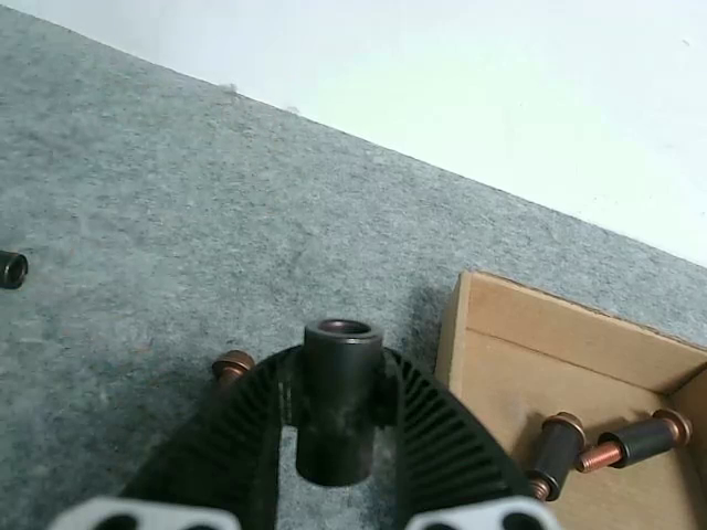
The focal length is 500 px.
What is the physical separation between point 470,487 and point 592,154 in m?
0.40

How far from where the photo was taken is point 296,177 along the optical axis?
15.13 inches

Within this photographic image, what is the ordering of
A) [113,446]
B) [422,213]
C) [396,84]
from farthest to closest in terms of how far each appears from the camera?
[396,84] → [422,213] → [113,446]

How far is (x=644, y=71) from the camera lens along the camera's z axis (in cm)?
37.4

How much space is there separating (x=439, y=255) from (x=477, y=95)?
6.11 inches

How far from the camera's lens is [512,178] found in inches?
17.58

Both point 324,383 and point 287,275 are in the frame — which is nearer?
point 324,383

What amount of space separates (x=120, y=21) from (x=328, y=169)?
9.99 inches

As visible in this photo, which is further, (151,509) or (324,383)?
(324,383)

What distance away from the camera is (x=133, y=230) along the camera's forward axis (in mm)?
295

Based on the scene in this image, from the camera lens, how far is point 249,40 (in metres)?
0.44

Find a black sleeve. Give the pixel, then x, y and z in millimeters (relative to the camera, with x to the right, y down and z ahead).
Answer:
[340, 388], at (-6, 29, 117)

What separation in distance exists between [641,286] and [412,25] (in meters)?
0.27

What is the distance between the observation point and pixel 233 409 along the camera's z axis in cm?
9.8

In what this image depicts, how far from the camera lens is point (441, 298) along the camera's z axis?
0.32 m

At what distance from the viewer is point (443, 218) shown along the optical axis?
1.282 ft

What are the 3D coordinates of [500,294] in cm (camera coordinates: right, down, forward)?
(7.5, 1.6, 27.9)

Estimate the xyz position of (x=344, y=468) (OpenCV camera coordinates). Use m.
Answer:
(-0.006, 0.048, 0.118)
